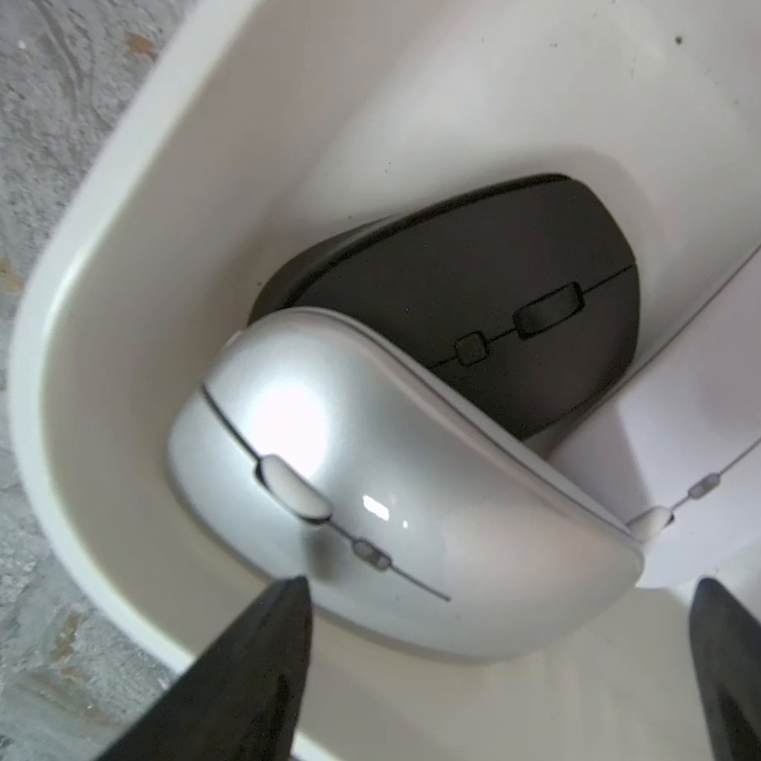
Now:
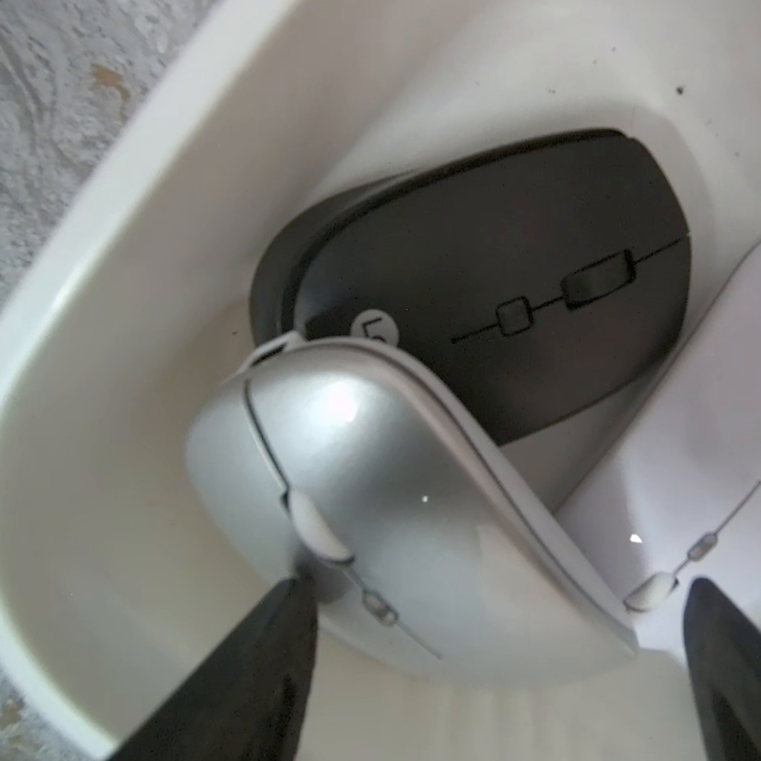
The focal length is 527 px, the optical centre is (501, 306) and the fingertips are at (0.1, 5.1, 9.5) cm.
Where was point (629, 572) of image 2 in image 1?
[630, 503]
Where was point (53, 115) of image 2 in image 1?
[92, 82]
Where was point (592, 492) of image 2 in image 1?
[587, 437]
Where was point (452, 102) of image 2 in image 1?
[457, 60]
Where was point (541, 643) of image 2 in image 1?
[542, 574]
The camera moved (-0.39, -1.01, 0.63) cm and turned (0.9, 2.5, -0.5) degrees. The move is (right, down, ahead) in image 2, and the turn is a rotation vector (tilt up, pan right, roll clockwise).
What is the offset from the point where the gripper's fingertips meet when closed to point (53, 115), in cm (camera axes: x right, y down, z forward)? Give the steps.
Match in image 1: (92, 82)
Lens distortion: small, but non-square pixels can throw off triangulation
Depth by eye ≈ 12.1 cm
Right of the camera ≈ -10.3 cm
Down from the camera ≈ -4.1 cm
Offset = (right, down, depth) − fingertips = (-10.3, -4.1, 12.1) − (0.1, 5.1, 9.5) = (-10.4, -9.2, 2.6) cm
If I closed now, would that point be between the fingertips? no
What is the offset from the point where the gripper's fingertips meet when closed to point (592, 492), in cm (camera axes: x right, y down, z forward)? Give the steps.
Match in image 1: (587, 437)
Lens distortion: small
Corrected for the turn = (587, 437) rotated by (-0.9, -2.5, 0.5) degrees = (563, 446)
Disparity in y = 446 − 492 = -46 px
Pixels from centre = 446 − 306 = 140 px
Depth = (focal length × move down − pixels from centre × move ahead) ÷ disparity = (527 × (-1.01) − 140 × 0.63) ÷ (-46) = (-532.27 − 88.2) ÷ (-46) = -620.47 ÷ (-46) = 13.5 cm
Right of the camera ≈ 2.3 cm
Down from the camera ≈ 4.5 cm
Offset = (right, down, depth) − fingertips = (2.3, 4.5, 13.5) − (0.1, 5.1, 9.5) = (2.2, -0.6, 4.0) cm
If I closed now, would that point be between the fingertips? no
